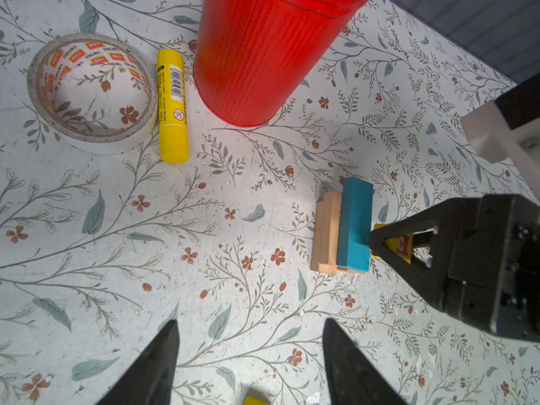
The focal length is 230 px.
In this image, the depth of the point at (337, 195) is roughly 258 mm.
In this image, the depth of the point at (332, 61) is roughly 333 mm.
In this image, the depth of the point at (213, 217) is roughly 223 mm.
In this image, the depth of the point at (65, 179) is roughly 174 mm.
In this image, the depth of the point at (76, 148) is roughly 182 mm.
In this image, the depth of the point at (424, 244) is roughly 213 mm.
